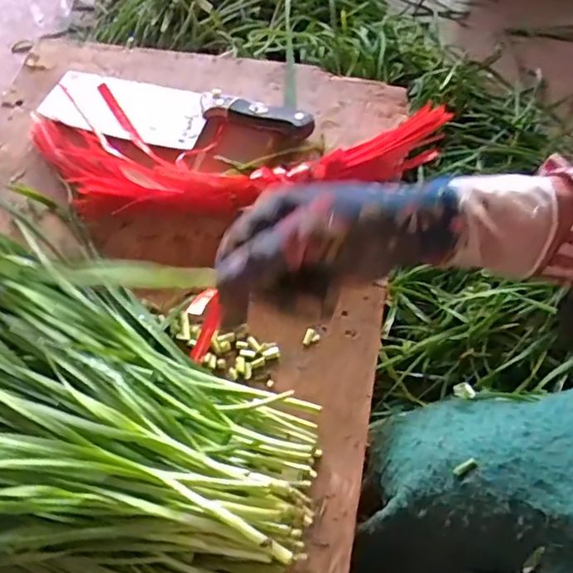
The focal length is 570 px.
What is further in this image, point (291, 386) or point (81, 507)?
point (291, 386)

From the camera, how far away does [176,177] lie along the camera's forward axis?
1.622 feet

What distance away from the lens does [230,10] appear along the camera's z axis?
3.112 feet

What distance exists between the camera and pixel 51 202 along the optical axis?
21.36 inches

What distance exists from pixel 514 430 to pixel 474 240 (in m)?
0.179

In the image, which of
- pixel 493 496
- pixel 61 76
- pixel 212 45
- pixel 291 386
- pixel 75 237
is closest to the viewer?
pixel 493 496

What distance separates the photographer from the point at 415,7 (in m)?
1.235

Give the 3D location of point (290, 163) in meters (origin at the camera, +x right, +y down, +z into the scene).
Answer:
(0.004, -0.120, 0.553)

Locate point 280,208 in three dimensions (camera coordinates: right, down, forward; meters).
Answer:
(-0.003, -0.044, 0.318)

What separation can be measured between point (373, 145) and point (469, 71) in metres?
0.658

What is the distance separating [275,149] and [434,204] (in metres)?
0.269

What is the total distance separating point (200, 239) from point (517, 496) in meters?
0.332

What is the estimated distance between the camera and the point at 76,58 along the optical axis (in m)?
0.638

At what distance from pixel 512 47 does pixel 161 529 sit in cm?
115.5

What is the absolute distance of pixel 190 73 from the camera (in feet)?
2.055

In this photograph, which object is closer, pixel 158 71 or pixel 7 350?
pixel 7 350

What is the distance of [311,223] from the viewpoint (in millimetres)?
298

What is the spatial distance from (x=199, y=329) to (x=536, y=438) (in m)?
0.277

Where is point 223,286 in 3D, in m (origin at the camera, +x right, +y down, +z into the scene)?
(-0.033, 0.000, 0.302)

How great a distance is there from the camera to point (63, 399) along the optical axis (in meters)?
0.372

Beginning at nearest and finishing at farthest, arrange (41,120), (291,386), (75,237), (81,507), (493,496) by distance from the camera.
1. (81,507)
2. (493,496)
3. (291,386)
4. (75,237)
5. (41,120)

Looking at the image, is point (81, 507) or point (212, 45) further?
point (212, 45)

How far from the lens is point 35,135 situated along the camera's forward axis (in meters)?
0.572
